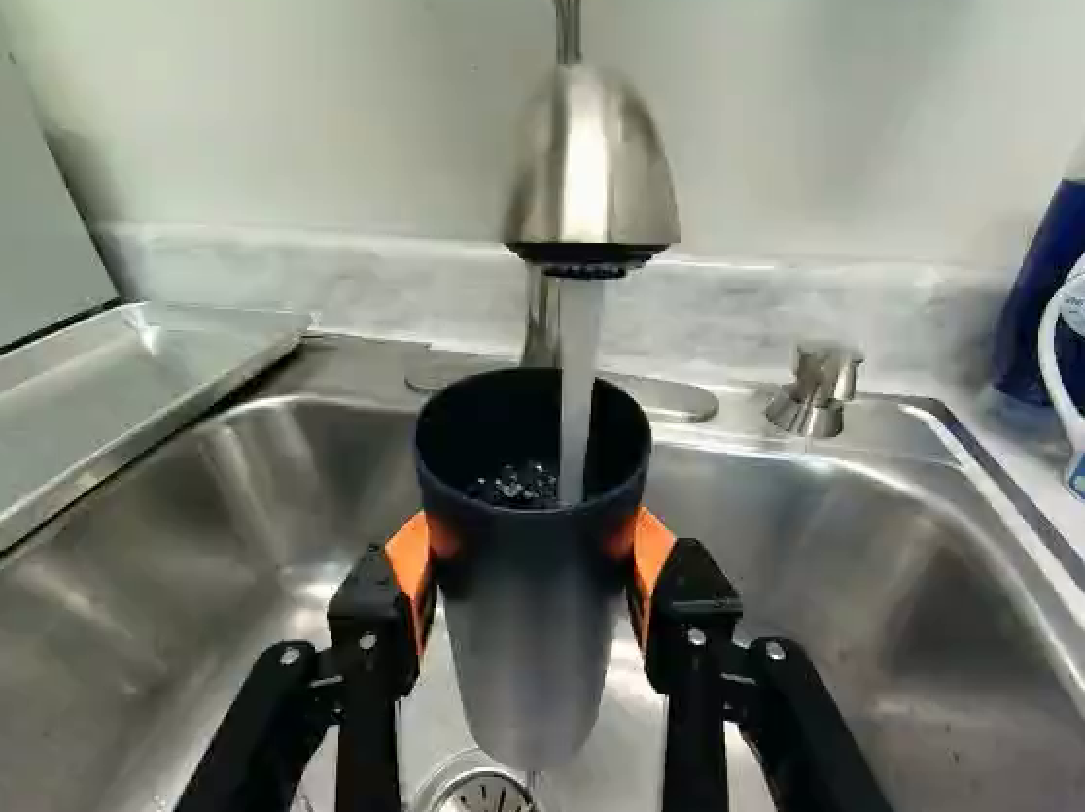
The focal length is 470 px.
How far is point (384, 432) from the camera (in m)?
0.392
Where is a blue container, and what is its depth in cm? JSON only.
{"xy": [1043, 263], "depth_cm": 28.7}
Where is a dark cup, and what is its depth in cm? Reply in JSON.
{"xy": [527, 626], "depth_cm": 13.1}
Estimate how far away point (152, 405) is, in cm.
37.9
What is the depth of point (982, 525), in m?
0.262
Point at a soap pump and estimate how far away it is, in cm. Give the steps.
Location: (813, 387)
Edge pixels: (798, 434), (833, 341)
Size in pixels = sqrt((833 - 798)**2 + (434 - 341)**2) = 99 px
Actual size ~ 6.8 cm
Distance = focal length * actual size / size in pixels = 470 * 6.8 / 99 = 32.3 cm
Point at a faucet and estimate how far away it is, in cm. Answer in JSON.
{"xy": [592, 168], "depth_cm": 12.0}
